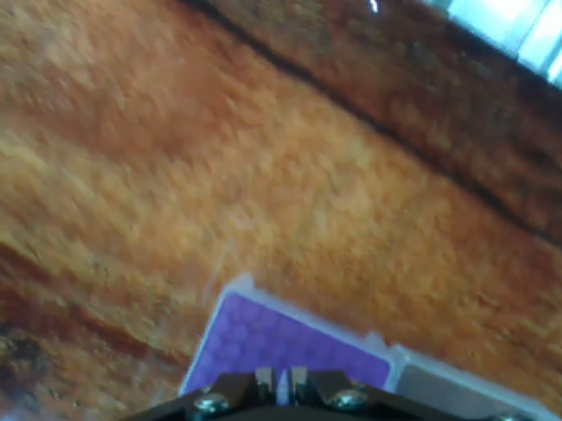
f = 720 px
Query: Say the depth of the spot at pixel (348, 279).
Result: Approximately 36.0 cm.
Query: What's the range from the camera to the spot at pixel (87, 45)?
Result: 35.9 cm from the camera.
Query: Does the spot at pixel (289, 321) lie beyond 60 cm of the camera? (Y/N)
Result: N
